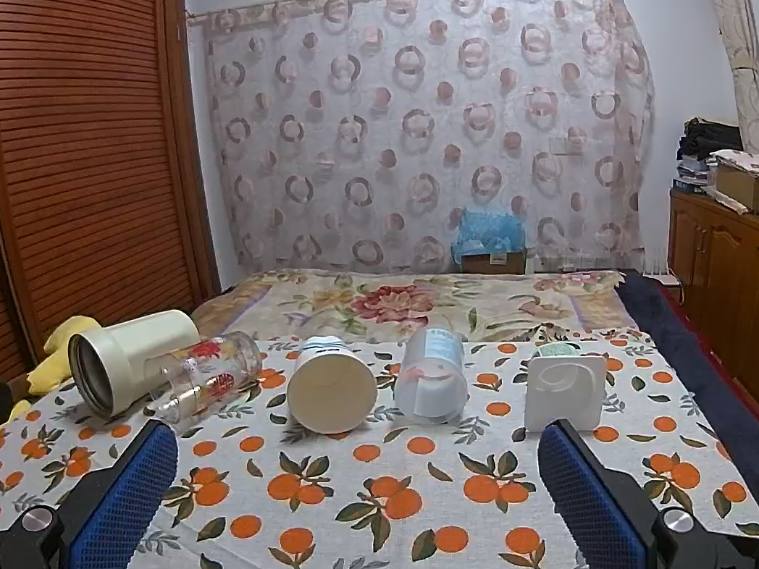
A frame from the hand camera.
If you swept your gaze across the photo from one side edge to the other, which edge, right or left, should you start from to reach the white square-based cup at [563, 389] as early as possible?

right

When passing the white square-based cup at [563, 389] over to the paper cup at [332, 389], does the object travel rightward in the photo?

no

Tapping the cream steel-lined tumbler at [129, 364] on its right edge sends it which way, away from the centre or toward the centre of the image?

away from the centre

A hand sweeping in sideways from the left side of the frame would come level with which one first, the cream steel-lined tumbler at [129, 364] or the paper cup at [332, 389]?

the cream steel-lined tumbler

